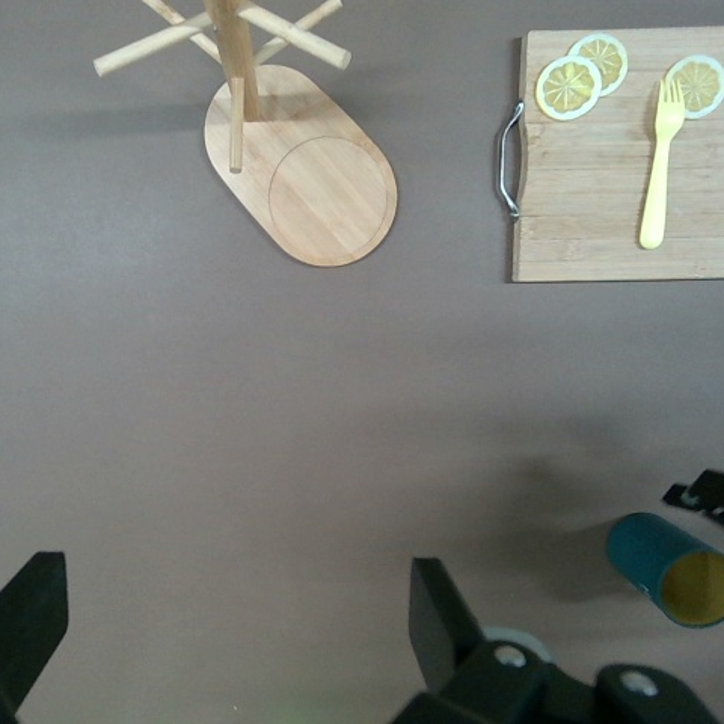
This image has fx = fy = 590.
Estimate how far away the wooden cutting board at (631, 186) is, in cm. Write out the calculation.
Actual size ≈ 23.9 cm
Opposite edges: (629, 31), (633, 281)
Size in pixels = √((633 - 629)² + (281 - 31)²) = 250 px
Depth = focal length · actual size / size in pixels = 590 · 23.9 / 250 = 56.4 cm
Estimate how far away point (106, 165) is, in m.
0.594
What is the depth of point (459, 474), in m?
0.639
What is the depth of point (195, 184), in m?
0.596
